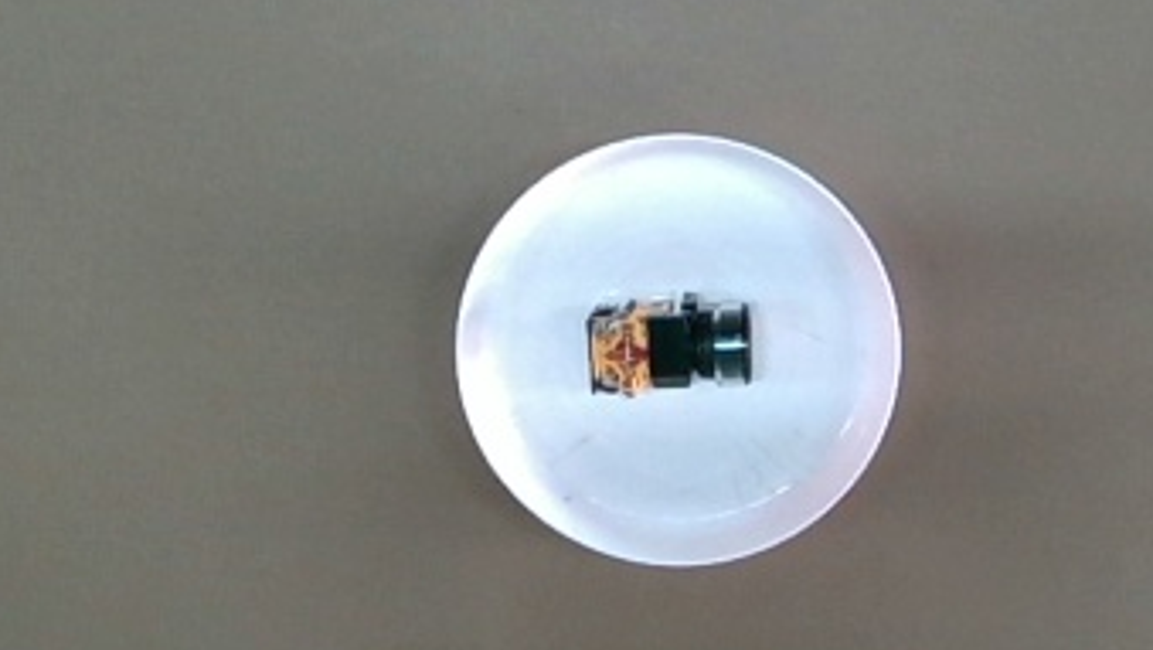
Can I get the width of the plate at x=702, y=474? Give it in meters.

0.184 meters

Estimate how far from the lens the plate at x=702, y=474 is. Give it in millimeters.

It's about 570 millimeters away.

